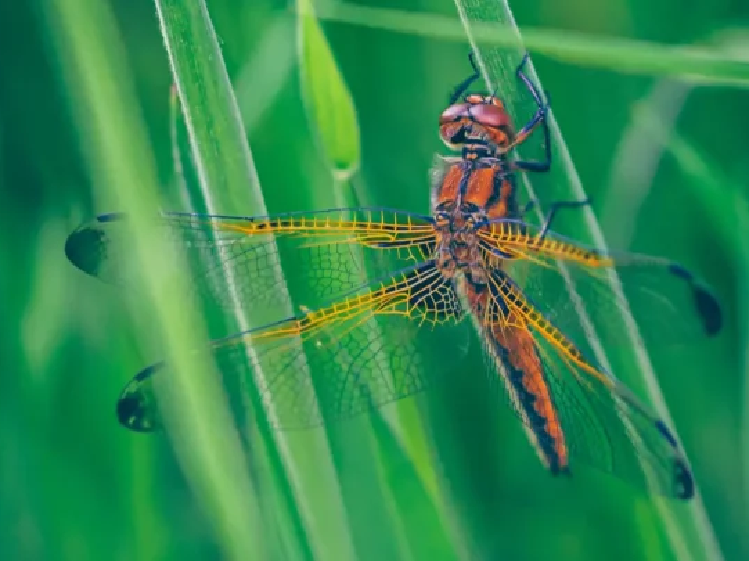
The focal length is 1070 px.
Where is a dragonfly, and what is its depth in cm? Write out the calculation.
Position in the image: (431, 304)
Opposite edges: (65, 248), (713, 331)
Size in pixels = √((713 - 65)² + (331 - 248)²) = 653 px
Real size ≈ 6.8 cm
Depth = focal length × real size / size in pixels = 1070 × 6.8 / 653 = 11.1 cm
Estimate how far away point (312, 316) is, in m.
0.111
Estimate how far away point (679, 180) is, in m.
0.119
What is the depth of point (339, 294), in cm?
11.3
